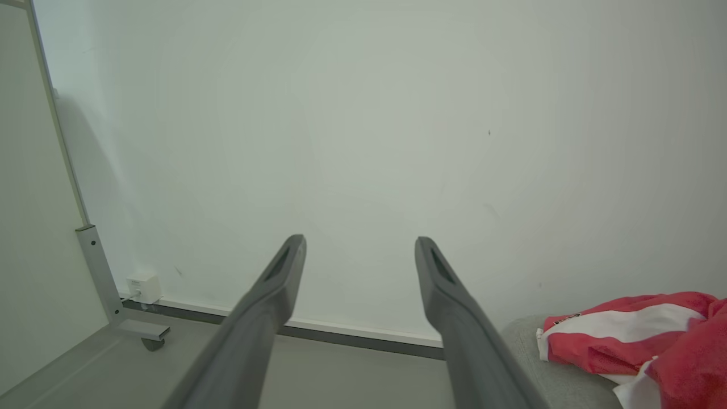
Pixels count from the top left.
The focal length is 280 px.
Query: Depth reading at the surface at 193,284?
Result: 882 millimeters
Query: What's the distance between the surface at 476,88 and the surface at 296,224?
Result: 510 millimeters
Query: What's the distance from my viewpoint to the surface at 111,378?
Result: 710 millimeters
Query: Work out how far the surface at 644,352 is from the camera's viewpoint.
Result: 258 millimeters
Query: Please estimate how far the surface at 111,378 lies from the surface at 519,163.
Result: 1137 millimeters
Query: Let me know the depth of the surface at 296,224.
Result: 724 millimeters
